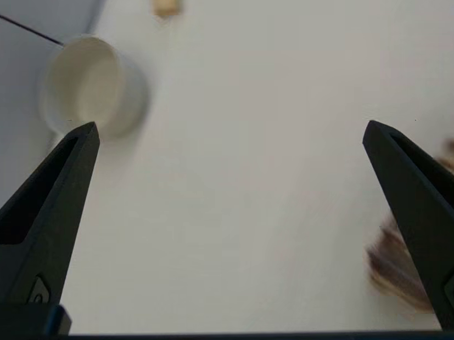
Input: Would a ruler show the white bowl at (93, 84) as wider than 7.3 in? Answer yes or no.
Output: No
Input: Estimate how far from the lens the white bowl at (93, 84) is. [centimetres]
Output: Approx. 42.6 cm
